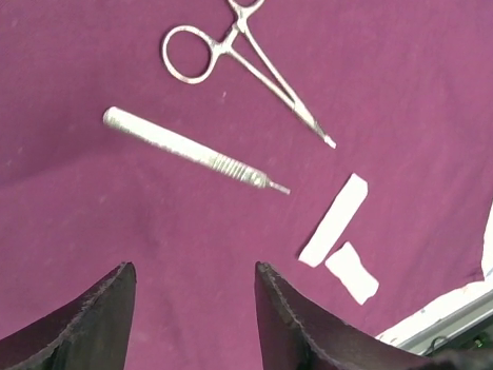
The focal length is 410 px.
**Is the robot's tool lined up with the scissors, allowing 1.4 centimetres of error?**
nope

**remaining fingertip advance to the scissors (centimetres)? No need to be exact. Tell me briefly.**
The scissors are 10 centimetres ahead.

**How far is the cloth at pixel (402, 43) from where the fingertips are (centimetres)? No need to be exact. Tell me briefly.**
The fingertips are 20 centimetres from the cloth at pixel (402, 43).

